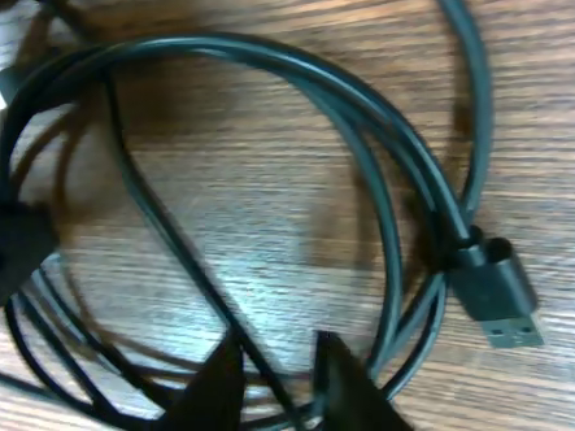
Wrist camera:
[request] What's the minimum gripper opening that fits around the plug at <488, 279>?
[reply] Around 1.5cm.
[request] Give the depth of the plug at <488, 279> relative to the camera.
[reply] Around 9.0cm.
